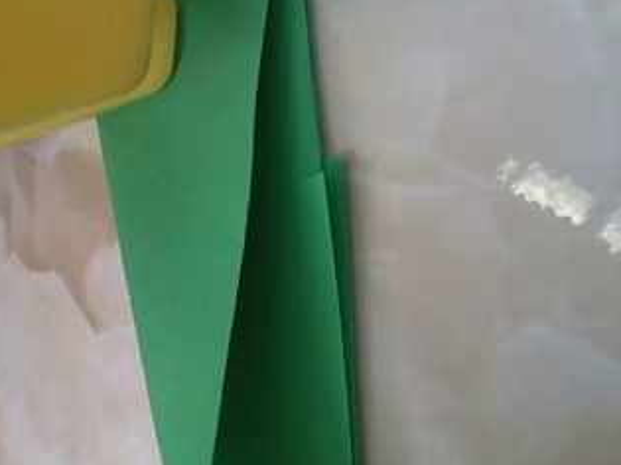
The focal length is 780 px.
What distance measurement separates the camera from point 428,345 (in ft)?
0.292

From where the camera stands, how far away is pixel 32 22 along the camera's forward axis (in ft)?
0.243

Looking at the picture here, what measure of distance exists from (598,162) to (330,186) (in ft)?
0.100

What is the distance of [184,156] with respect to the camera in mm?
111

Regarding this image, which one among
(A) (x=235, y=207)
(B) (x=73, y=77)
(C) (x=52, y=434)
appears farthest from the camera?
(C) (x=52, y=434)

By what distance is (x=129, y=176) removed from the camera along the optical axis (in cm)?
11.9

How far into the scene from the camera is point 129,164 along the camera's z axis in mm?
119

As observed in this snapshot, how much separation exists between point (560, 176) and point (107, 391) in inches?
3.17

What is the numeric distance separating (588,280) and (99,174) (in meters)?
0.085

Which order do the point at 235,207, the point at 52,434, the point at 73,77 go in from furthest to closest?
1. the point at 52,434
2. the point at 235,207
3. the point at 73,77

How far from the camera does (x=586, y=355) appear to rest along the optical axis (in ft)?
0.256

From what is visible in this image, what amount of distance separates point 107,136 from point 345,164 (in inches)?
1.75

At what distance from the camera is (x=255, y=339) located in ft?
0.328

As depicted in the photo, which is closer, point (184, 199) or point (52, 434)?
point (184, 199)

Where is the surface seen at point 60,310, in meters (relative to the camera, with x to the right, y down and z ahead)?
(-0.046, 0.014, 0.138)

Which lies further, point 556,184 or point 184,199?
point 184,199

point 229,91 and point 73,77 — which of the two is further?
point 229,91

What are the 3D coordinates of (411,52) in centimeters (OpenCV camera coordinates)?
(1.1, -2.0, 9.5)

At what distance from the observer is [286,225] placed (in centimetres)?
9.8

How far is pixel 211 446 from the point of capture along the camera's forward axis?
10.3cm

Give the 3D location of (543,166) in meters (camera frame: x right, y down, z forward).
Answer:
(0.023, -0.006, 0.083)
